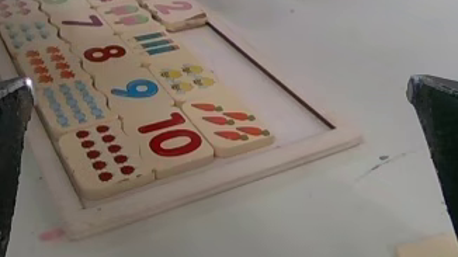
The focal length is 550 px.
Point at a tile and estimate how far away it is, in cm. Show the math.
Position in the image: (104, 165)
Opposite edges: (69, 171), (138, 147)
Apparent size = sqrt((138 - 69)^2 + (171 - 147)^2) = 73 px
Physical size: about 2.8 cm
Distance = focal length * physical size / apparent size = 550 * 2.8 / 73 = 21.1 cm
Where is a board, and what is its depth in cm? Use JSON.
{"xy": [207, 118], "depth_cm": 23.4}
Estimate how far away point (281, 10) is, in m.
0.34
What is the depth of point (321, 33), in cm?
31.5
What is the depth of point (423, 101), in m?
0.10
